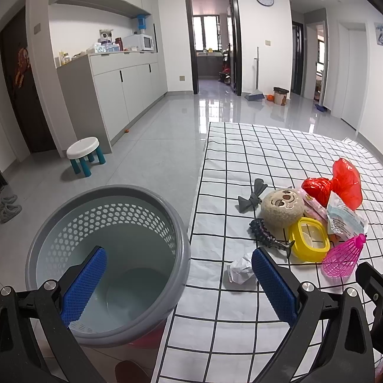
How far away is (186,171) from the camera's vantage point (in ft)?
3.739

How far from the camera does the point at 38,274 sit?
184 millimetres

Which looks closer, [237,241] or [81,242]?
[237,241]

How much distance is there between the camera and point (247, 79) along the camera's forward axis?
250.2 cm

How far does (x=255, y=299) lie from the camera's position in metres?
0.175

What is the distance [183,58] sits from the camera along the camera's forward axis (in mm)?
2424

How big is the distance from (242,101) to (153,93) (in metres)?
1.354

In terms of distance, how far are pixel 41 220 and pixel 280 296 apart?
1.246 m

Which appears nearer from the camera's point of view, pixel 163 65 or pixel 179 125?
pixel 179 125

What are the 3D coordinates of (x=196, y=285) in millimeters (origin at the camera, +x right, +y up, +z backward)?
(7, -111, -193)

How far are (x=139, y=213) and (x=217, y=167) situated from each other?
0.591ft

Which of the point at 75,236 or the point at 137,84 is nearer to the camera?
the point at 75,236

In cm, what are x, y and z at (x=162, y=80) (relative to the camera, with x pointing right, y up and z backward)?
(-43.7, 177.7, -246.1)

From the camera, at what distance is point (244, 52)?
216.5 centimetres

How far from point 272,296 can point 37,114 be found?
231.3cm

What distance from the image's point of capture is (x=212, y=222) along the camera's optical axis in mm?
263

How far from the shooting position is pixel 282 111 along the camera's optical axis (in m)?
2.188

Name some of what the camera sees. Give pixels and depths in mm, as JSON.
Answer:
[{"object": "checked tablecloth", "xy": [267, 153], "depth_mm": 413}, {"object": "crumpled white paper ball", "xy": [241, 269], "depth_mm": 184}, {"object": "grey perforated bin", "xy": [111, 259], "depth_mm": 381}, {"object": "small stool", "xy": [84, 153], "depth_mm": 1028}]
